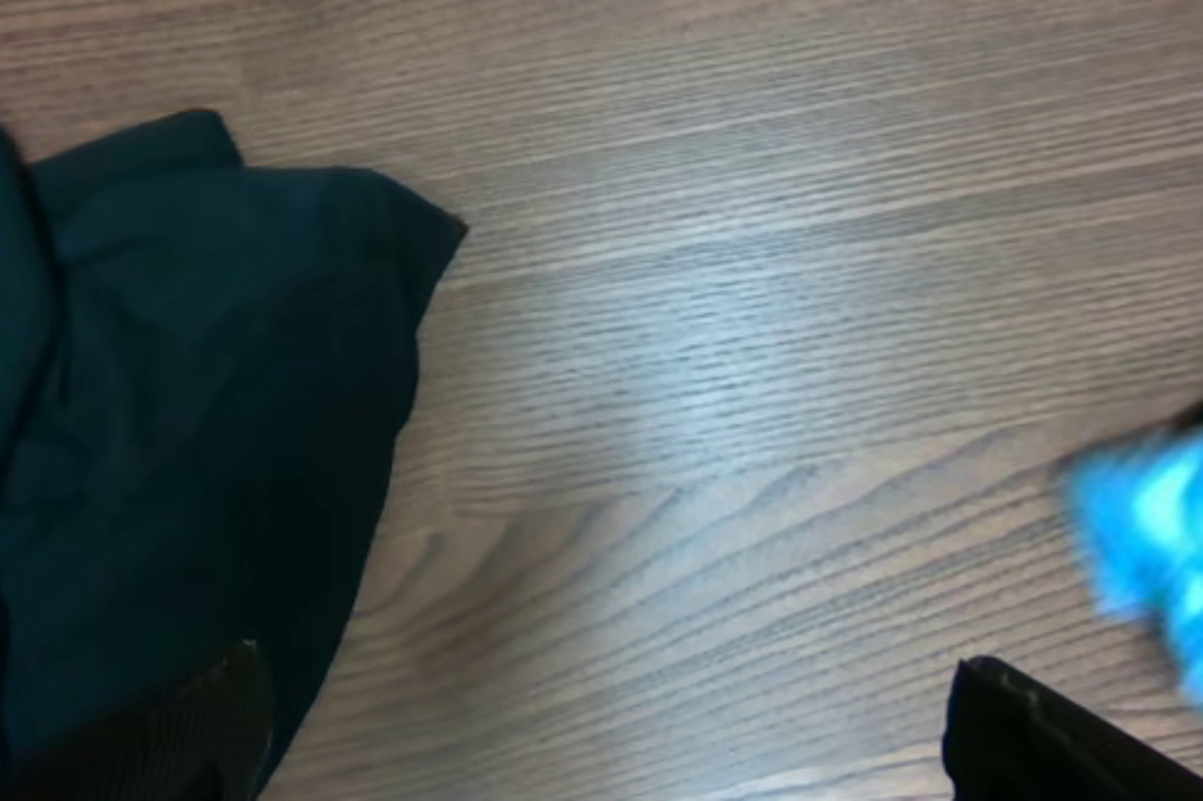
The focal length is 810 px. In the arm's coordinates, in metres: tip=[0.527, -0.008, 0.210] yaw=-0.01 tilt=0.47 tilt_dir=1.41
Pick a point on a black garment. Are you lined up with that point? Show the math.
Black garment: at (117, 323)
Going straight down, the gripper lands at: (566, 493)
Error right in the picture: about -0.160 m
Error up in the picture: about 0.061 m
Picture right, in the arm's axes = (cos(yaw), sin(yaw)) = (cos(-0.01), sin(-0.01)) = (1.000, -0.010)
Picture up, in the arm's axes = (-sin(yaw), cos(yaw)) = (0.010, 1.000)
Move = error right * picture right + error up * picture up = -0.160 * (1.000, -0.010) + 0.061 * (0.010, 1.000) = (-0.159, 0.063) m
Goal = tip + move = (0.527, -0.008) + (-0.159, 0.063) = (0.368, 0.055) m
Length of the move = sqrt((-0.159)^2 + 0.063^2) = 0.171 m
Lined up (within 0.02 m)? 0.171 >= 0.02, so no
